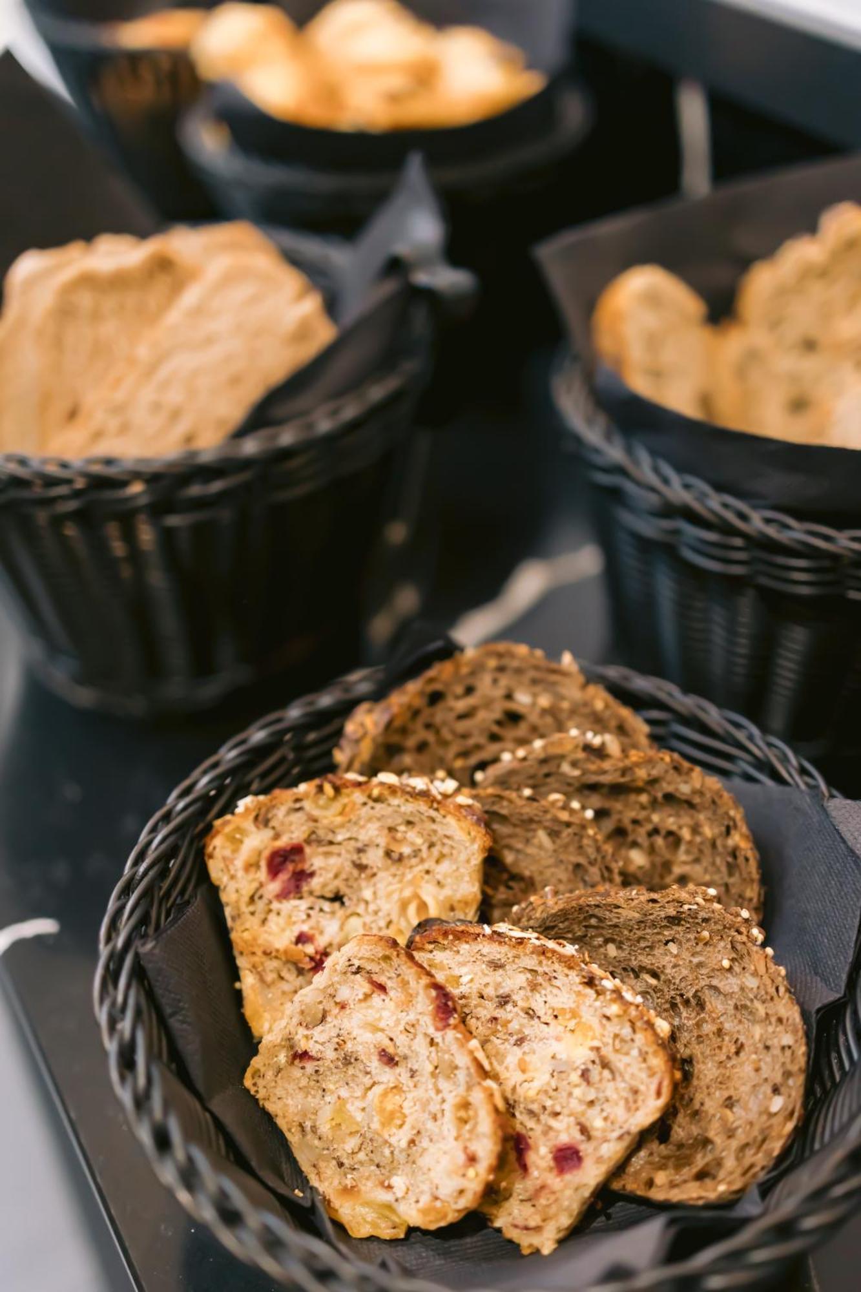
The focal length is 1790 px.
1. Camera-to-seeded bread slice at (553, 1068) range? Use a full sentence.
Looking through the camera, the seeded bread slice at (553, 1068) is about 556 millimeters away.
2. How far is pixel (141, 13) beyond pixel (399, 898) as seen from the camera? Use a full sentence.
The front-to-back separation from pixel (399, 898) back to pixel (141, 13) is 558 millimeters.
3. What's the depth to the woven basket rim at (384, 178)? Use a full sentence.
The woven basket rim at (384, 178) appears at a camera distance of 943 millimeters.
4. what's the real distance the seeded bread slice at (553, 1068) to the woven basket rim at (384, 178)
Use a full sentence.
Taking depth into account, the seeded bread slice at (553, 1068) and the woven basket rim at (384, 178) are 545 millimeters apart.
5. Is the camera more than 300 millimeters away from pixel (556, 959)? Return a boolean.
true
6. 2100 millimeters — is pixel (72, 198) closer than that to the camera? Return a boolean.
true
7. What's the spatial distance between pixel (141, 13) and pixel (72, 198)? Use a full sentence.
In the real scene, pixel (141, 13) and pixel (72, 198) are separated by 342 millimeters, point to point.
